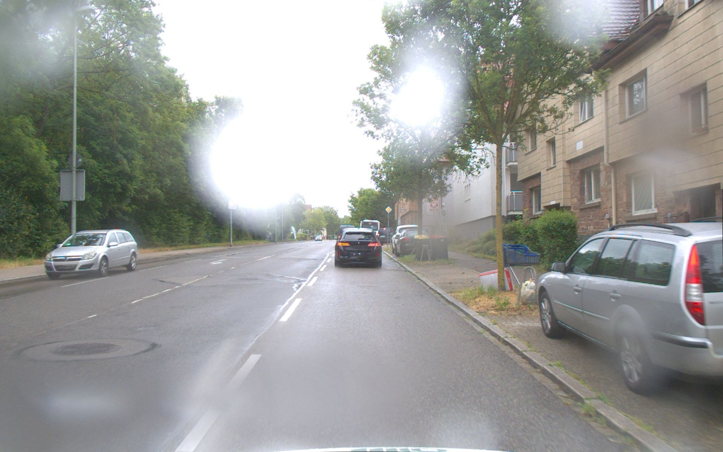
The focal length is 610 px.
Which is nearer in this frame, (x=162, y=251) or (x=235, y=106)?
(x=162, y=251)

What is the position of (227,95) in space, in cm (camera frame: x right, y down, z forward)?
(-1632, -1409, 7101)

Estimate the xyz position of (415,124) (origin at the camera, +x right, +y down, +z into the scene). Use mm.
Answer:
(2101, -4109, 26871)

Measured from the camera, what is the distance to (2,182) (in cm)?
2722

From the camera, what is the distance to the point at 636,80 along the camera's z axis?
17.8 m

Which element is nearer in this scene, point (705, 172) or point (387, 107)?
point (705, 172)

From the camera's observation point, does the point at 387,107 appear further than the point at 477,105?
Yes

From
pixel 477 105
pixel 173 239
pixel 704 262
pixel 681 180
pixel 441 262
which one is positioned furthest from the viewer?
pixel 173 239

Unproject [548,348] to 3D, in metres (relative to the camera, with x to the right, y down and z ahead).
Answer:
(2.29, 1.52, 7.70)

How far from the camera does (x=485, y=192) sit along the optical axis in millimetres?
36310

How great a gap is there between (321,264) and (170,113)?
2715 cm

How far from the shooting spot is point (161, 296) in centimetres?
1342

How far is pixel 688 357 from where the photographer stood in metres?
4.89

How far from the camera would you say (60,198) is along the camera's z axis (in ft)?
96.3

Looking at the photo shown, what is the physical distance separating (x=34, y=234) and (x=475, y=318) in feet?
81.1

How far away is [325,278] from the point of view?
18.9m

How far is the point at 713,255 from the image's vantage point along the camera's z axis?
4790mm

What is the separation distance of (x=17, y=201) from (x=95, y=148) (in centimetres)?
793

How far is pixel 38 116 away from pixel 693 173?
31018mm

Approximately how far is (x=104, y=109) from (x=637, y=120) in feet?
94.8

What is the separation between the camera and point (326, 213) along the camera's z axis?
23165 millimetres

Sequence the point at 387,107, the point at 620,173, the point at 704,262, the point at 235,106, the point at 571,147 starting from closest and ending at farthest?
the point at 704,262 < the point at 620,173 < the point at 571,147 < the point at 387,107 < the point at 235,106

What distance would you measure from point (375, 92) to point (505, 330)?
70.0ft
